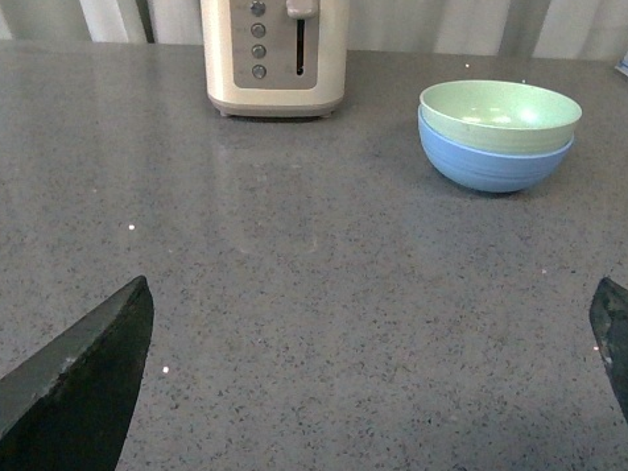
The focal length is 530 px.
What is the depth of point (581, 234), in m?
0.423
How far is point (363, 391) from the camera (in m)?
0.292
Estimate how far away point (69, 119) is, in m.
0.576
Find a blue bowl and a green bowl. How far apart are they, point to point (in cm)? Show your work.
Blue bowl: at (480, 170), depth ≈ 43.1 cm
Green bowl: at (459, 106), depth ≈ 50.6 cm
Offset across the image ≈ 6.4 cm
Depth offset = 50.6 − 43.1 = 7.5 cm
Straight-line distance = √(offset across the image² + depth offset²) = √(6.4² + 7.5²) = 9.9 cm
